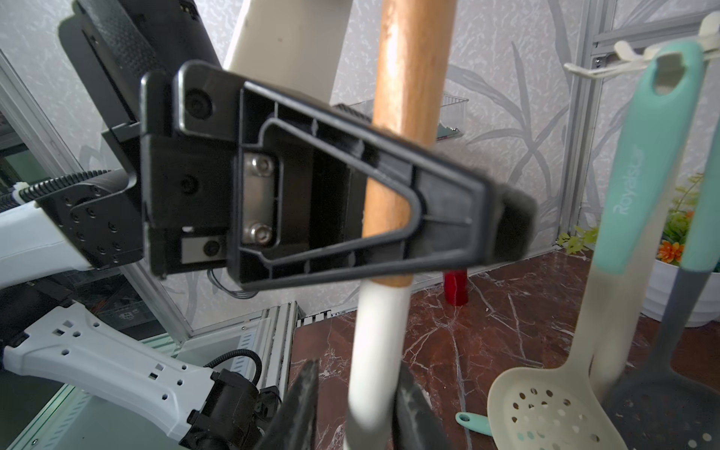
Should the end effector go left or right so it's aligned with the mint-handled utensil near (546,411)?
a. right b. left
a. right
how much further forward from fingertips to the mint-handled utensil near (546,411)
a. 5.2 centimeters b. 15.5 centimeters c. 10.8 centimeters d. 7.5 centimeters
d. 7.5 centimeters
